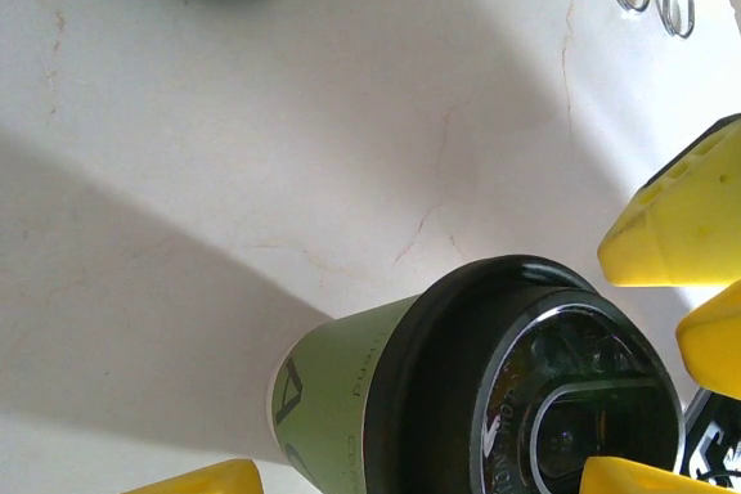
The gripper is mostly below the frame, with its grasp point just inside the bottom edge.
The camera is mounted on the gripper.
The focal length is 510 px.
the black lid at (x=512, y=375) gripper-relative location (mm; count right and up and forward as positive)	[+19, +11, +19]
